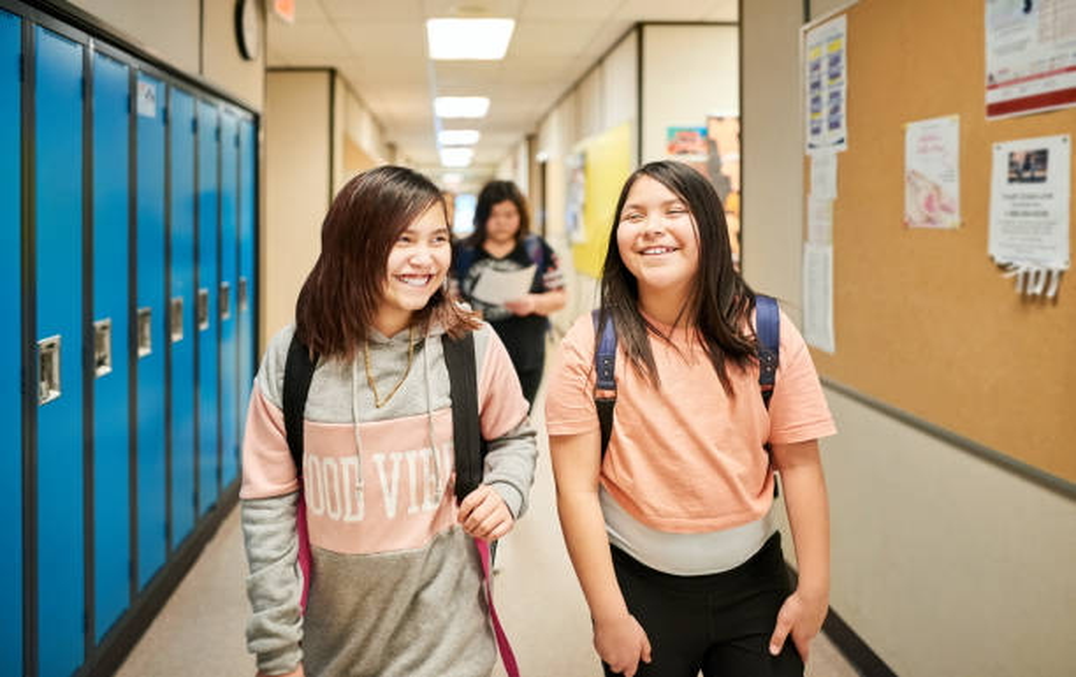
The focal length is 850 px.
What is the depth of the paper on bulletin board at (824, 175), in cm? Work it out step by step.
Opposite edges: (823, 150), (821, 201)
True size ≈ 16.3 cm
Size in the image = sqrt((823 - 821)^2 + (201 - 150)^2) = 51 px
Depth = focal length * true size / size in the image = 850 * 16.3 / 51 = 271.7 cm
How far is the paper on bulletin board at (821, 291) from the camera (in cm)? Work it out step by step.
Opposite edges: (818, 243), (819, 350)
True size ≈ 34.4 cm
Size in the image = sqrt((819 - 818)^2 + (350 - 243)^2) = 107 px
Depth = focal length * true size / size in the image = 850 * 34.4 / 107 = 273.3 cm
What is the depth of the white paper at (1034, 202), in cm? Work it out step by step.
Opposite edges: (1031, 137), (1030, 267)
True size ≈ 25.9 cm
Size in the image = sqrt((1031 - 1030)^2 + (267 - 137)^2) = 130 px
Depth = focal length * true size / size in the image = 850 * 25.9 / 130 = 169.3 cm
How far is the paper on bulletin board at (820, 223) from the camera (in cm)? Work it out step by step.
Opposite edges: (821, 199), (819, 244)
True size ≈ 14.5 cm
Size in the image = sqrt((821 - 819)^2 + (244 - 199)^2) = 45 px
Depth = focal length * true size / size in the image = 850 * 14.5 / 45 = 273.9 cm
